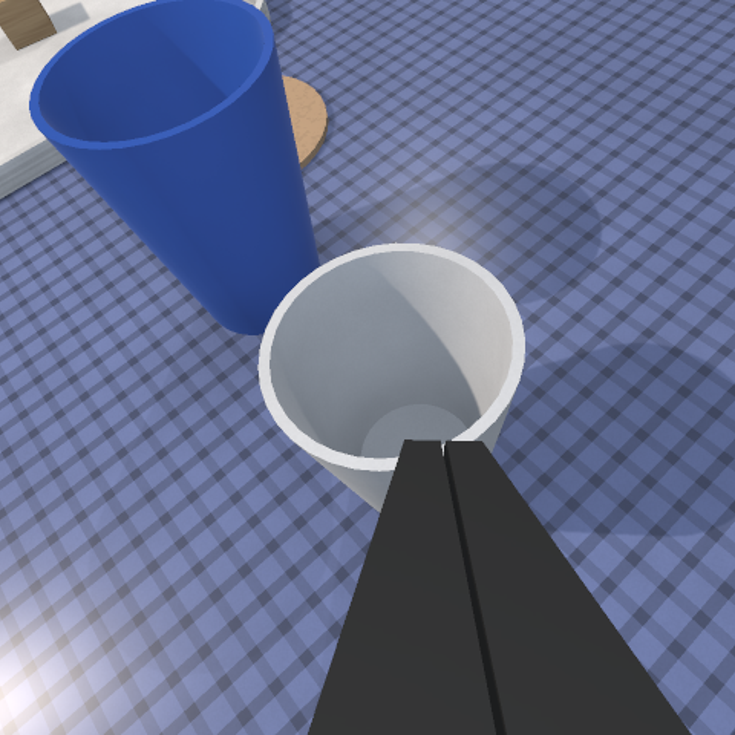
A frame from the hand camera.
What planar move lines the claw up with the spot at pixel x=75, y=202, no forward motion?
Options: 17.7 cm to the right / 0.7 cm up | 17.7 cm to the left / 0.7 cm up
17.7 cm to the left / 0.7 cm up
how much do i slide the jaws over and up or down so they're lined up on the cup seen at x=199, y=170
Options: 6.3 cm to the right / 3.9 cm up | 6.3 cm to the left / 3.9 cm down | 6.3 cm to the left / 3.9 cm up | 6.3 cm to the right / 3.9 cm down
6.3 cm to the left / 3.9 cm up
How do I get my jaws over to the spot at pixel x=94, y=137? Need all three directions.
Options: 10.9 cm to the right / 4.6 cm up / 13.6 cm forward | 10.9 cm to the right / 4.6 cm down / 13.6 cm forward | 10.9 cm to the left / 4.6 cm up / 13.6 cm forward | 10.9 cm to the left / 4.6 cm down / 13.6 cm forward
10.9 cm to the left / 4.6 cm up / 13.6 cm forward
